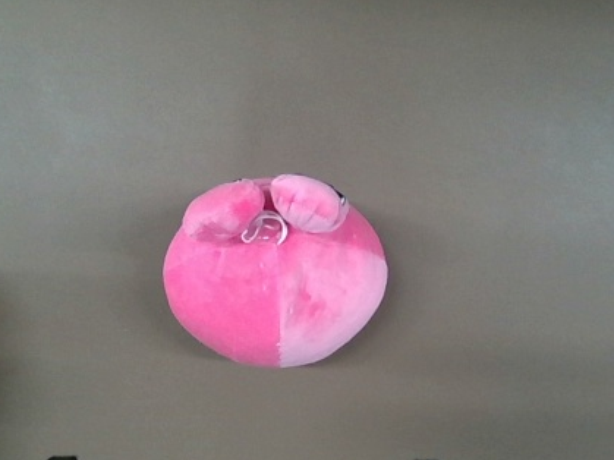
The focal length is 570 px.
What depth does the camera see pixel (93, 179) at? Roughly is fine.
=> ~55 cm
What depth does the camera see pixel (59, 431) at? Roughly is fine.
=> ~56 cm
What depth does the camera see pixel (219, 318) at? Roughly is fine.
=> ~44 cm
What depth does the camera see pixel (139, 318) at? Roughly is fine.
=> ~55 cm
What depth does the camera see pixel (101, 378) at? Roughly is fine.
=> ~56 cm
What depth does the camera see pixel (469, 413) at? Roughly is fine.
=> ~56 cm
